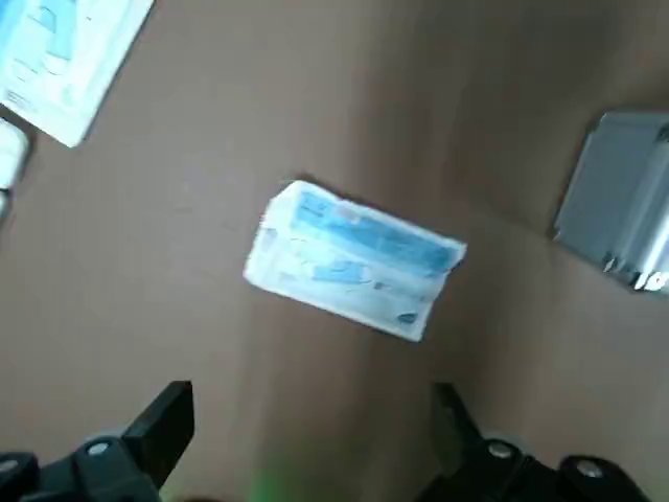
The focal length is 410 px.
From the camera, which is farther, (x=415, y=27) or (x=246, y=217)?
(x=246, y=217)

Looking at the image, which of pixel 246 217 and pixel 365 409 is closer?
pixel 246 217

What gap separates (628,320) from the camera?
0.559 metres

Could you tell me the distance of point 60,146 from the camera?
451 millimetres

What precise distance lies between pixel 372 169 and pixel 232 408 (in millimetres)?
389

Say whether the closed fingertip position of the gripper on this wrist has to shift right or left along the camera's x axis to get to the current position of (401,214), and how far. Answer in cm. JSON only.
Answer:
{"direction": "right", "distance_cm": 8.8}

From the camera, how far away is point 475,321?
549 mm

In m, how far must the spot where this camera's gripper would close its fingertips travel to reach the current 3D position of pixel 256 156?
0.358

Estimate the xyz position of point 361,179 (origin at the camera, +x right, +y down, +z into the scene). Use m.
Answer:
(0.029, -0.091, 0.477)

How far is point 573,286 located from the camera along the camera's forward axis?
21.13 inches

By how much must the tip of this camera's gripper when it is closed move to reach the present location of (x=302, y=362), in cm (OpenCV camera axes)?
(-3.8, 9.5, 40.5)

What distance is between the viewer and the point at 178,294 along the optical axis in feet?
1.703

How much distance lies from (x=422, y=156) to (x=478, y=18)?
15.0cm

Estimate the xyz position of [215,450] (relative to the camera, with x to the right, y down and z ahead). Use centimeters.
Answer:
(-18.2, 29.2, 60.9)

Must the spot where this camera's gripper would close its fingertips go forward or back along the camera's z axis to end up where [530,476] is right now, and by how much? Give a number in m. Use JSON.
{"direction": "back", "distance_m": 0.064}

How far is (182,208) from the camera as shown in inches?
18.94

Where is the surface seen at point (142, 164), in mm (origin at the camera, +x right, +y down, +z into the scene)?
(-221, -105, 461)

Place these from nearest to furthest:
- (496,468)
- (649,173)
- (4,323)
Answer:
(496,468), (649,173), (4,323)

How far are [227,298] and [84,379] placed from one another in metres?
0.242

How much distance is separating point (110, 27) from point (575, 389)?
0.749 metres

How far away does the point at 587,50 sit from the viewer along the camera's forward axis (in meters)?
0.436

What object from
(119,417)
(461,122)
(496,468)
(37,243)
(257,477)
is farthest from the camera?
(257,477)

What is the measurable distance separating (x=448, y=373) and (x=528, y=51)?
0.417 metres

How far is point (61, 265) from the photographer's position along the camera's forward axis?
0.499 meters

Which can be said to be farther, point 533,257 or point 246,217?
point 533,257

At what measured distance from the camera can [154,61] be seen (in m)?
0.425

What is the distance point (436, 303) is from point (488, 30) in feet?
1.058
